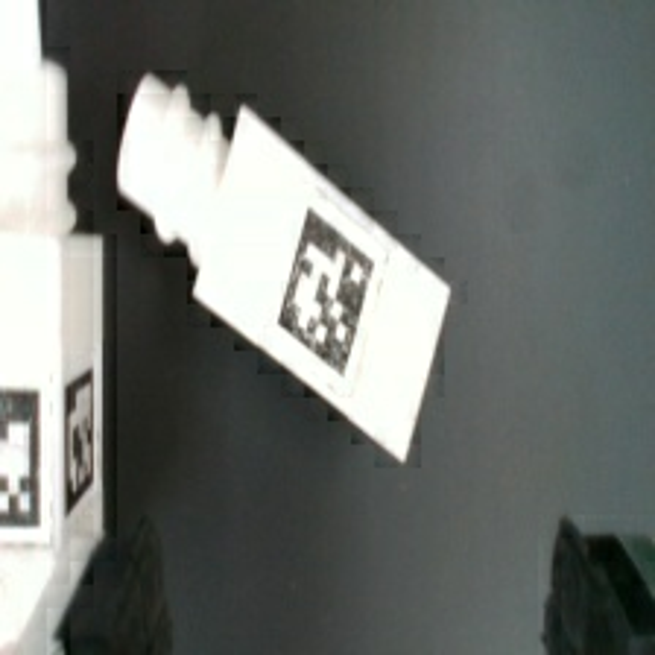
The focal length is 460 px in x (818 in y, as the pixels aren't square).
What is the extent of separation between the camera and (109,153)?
144 millimetres

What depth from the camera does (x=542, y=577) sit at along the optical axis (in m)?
0.172

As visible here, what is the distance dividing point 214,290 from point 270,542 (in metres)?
0.060

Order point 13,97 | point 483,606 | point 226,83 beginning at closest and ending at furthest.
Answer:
point 13,97 < point 226,83 < point 483,606

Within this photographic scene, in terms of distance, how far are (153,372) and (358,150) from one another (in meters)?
0.078

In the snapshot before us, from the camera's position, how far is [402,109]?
156 mm

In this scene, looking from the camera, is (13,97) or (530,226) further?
(530,226)

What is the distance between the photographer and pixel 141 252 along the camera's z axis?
0.147 meters

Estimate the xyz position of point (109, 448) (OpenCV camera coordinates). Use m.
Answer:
(-0.071, 0.023, 0.148)

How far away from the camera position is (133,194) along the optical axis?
0.412 feet

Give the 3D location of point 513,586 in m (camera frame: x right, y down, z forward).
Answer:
(0.066, 0.055, 0.170)

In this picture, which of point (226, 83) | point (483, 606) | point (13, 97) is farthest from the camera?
point (483, 606)

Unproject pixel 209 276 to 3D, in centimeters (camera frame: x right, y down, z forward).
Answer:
(-3.2, -0.7, 12.0)

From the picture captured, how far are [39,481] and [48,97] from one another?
5.7 cm

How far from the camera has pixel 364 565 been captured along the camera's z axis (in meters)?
0.162

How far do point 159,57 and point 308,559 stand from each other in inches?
4.11

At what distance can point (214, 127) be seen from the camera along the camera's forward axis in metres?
0.126

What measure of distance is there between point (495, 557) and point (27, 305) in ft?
0.505

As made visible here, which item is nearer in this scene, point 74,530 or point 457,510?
point 74,530

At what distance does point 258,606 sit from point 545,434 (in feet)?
0.355

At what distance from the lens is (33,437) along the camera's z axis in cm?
11.7

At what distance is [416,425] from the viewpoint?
0.162 metres

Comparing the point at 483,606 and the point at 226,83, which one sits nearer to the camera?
the point at 226,83
